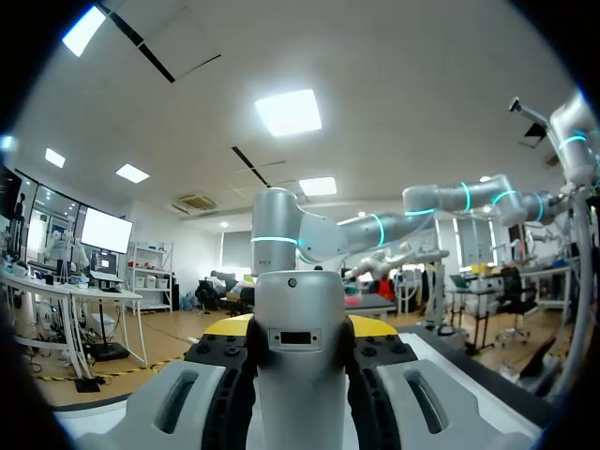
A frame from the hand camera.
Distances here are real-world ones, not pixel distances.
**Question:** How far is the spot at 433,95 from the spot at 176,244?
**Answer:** 19.7 feet

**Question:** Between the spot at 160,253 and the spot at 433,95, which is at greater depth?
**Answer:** The spot at 160,253

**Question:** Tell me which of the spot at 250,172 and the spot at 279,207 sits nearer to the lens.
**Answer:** The spot at 279,207

